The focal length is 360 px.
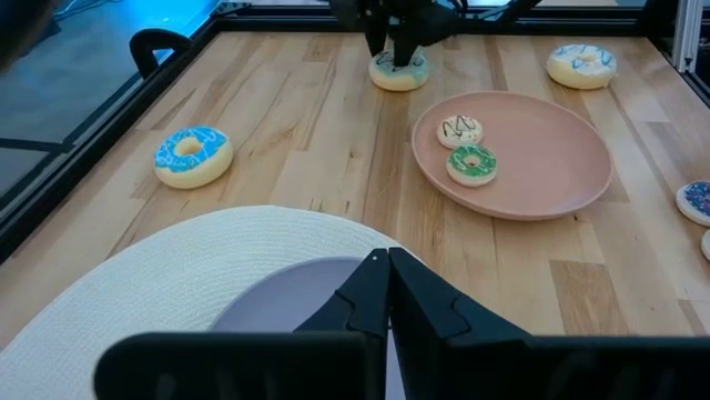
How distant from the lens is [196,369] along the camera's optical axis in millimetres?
35

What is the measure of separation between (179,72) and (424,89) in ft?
1.243

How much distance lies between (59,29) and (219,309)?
3.947 m

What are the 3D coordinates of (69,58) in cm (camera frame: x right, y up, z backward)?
(-212.1, 106.8, -261.5)

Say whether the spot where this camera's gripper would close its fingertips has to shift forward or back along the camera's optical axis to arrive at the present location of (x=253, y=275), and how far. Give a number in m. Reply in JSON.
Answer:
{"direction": "forward", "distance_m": 0.196}

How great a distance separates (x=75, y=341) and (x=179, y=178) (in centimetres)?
16.6

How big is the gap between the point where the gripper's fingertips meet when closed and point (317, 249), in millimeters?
217

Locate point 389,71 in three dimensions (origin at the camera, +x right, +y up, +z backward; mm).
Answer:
(44, 179, -486)

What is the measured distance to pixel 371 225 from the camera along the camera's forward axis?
0.339m

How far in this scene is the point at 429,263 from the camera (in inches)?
12.12

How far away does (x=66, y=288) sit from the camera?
1.009ft

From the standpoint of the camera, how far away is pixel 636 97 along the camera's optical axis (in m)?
0.458

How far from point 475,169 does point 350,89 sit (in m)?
0.233

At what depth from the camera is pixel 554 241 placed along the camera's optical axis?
31.6 centimetres

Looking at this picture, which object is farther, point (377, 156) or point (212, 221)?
point (377, 156)

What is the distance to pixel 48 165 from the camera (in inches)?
70.23

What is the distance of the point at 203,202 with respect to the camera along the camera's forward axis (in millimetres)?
369

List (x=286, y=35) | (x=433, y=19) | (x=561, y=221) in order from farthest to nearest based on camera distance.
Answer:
(x=286, y=35)
(x=433, y=19)
(x=561, y=221)

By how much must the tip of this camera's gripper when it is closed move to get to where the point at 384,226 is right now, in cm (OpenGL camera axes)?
(1.5, -0.2, -22.8)

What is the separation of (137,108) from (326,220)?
33.6 cm

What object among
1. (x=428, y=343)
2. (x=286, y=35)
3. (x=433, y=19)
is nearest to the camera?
(x=428, y=343)

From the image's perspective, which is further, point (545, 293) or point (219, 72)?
point (219, 72)

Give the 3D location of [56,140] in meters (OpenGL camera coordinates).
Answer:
(-1.642, 0.344, -1.935)

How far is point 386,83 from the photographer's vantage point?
488 mm

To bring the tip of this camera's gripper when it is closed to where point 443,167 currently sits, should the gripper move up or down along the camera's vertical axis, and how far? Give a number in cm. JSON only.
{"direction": "up", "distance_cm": 5.7}

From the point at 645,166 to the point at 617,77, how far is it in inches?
7.45

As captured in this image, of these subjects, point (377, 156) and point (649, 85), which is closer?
point (377, 156)
